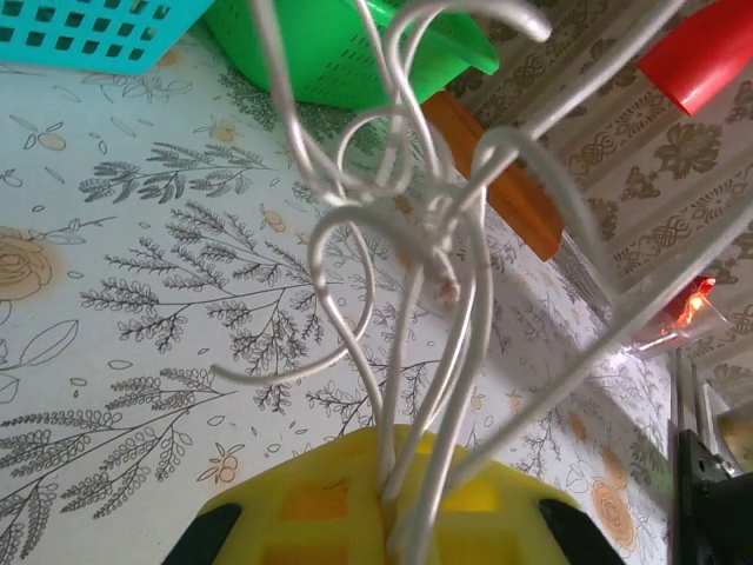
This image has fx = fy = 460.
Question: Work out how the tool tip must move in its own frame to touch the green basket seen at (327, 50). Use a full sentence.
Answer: It's 3.5 cm to the left, 7.8 cm up and 24.3 cm forward in the gripper's frame.

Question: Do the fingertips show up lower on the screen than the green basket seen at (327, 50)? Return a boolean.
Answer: True.

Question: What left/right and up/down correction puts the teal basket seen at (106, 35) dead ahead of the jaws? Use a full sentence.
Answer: In the wrist camera view, aligning the jaws with the teal basket seen at (106, 35) takes a move of 12.1 cm to the left and 8.2 cm up.

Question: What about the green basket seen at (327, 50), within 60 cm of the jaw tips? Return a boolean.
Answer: true

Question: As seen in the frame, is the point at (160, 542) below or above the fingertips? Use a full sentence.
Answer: In the frame, the point at (160, 542) is below the fingertips.

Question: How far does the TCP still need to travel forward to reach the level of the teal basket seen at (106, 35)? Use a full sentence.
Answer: Measured along the approach axis, the fingertips are short of the teal basket seen at (106, 35) by 15.4 cm.

